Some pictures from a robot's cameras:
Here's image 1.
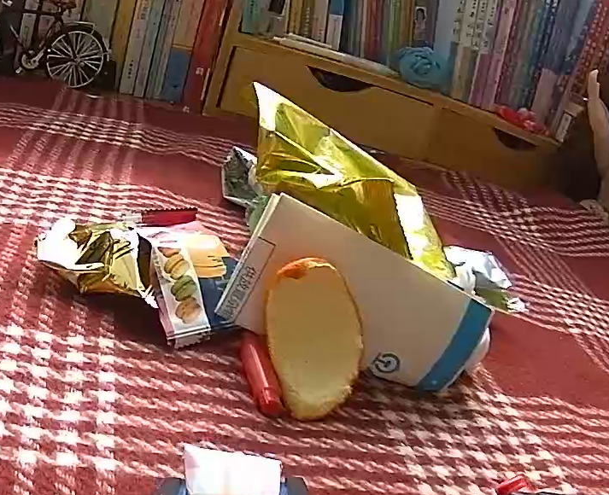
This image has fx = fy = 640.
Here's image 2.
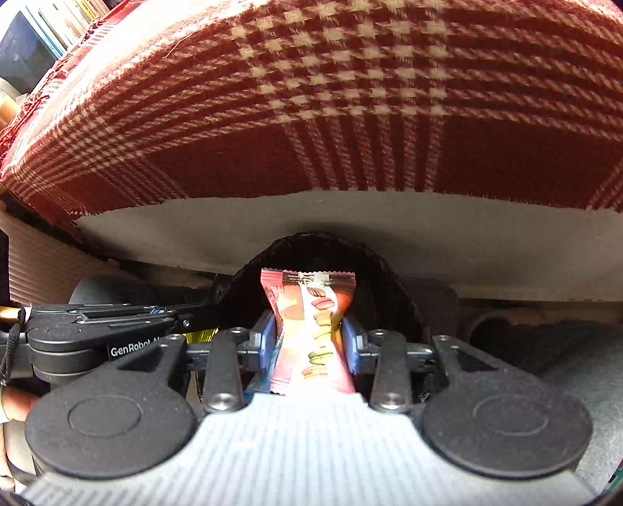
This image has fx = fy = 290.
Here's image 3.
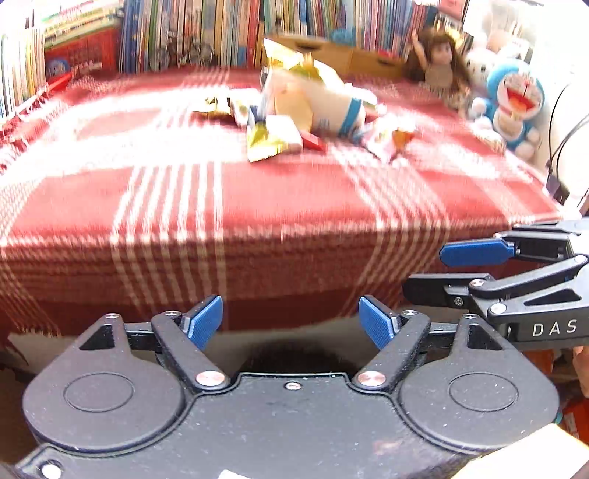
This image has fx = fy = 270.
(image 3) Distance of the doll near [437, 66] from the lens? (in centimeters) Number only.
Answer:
59.0
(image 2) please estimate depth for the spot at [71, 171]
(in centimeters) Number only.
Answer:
22.1
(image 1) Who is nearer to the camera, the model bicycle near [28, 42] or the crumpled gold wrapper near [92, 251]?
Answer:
crumpled gold wrapper
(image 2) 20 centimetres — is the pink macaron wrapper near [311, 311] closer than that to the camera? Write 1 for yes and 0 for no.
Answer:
1
